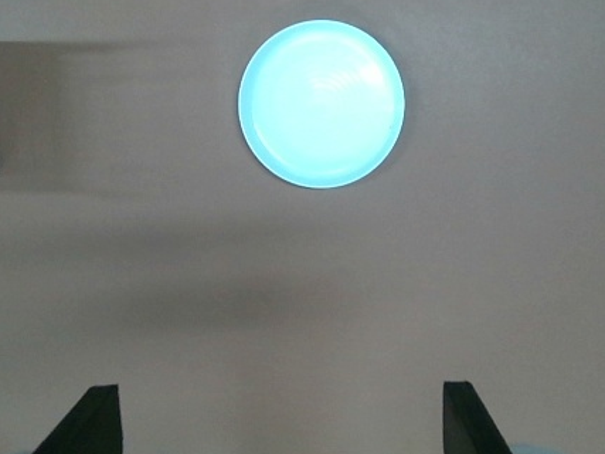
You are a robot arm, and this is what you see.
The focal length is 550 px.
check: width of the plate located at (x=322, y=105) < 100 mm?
nope
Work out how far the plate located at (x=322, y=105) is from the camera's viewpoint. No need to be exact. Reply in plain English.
I'd estimate 625 mm.
